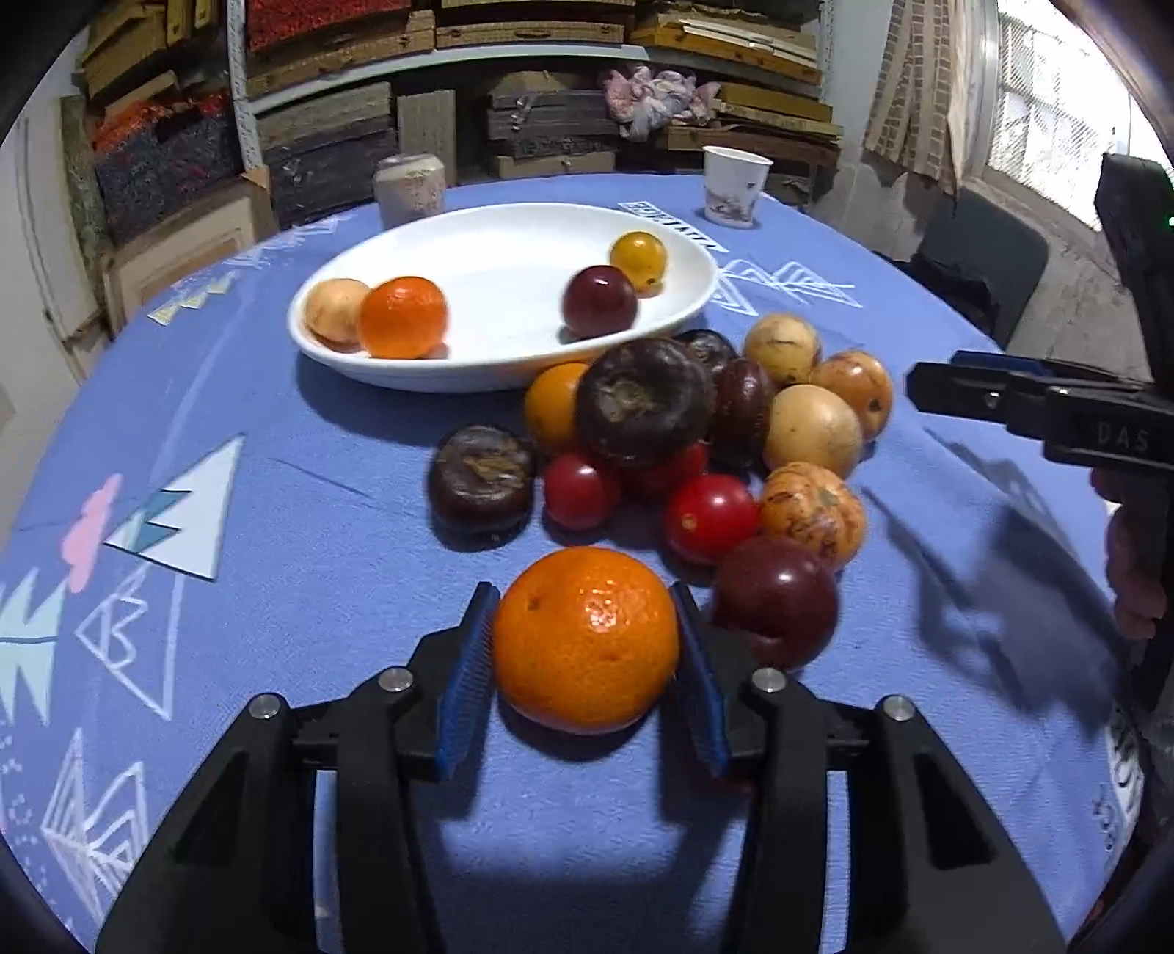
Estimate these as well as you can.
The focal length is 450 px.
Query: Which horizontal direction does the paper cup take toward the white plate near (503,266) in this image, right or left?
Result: left
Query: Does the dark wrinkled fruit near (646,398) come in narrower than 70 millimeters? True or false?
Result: True.
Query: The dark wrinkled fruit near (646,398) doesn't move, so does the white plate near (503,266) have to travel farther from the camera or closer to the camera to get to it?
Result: closer
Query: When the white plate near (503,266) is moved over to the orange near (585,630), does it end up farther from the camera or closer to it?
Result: closer
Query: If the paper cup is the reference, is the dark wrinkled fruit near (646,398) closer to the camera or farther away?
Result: closer
